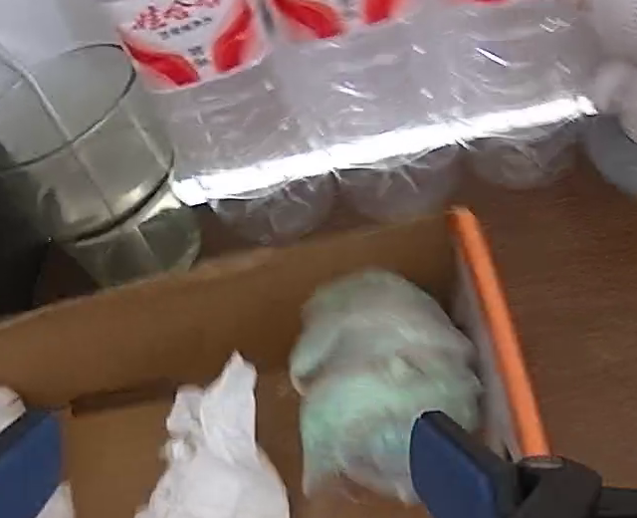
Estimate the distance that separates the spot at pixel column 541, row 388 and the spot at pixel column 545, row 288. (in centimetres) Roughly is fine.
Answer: 5 centimeters.
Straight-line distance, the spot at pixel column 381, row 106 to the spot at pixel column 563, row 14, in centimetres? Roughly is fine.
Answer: 9 centimeters.
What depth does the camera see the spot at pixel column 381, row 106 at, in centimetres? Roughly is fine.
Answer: 31 centimeters.
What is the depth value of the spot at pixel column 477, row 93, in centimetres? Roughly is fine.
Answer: 31 centimeters.
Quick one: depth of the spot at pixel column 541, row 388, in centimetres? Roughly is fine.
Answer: 28 centimeters.
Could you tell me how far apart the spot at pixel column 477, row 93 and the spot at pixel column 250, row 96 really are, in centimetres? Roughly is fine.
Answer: 10 centimeters.
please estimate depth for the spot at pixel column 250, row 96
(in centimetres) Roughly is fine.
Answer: 30 centimeters.
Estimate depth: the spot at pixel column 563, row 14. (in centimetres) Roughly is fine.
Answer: 28 centimeters.
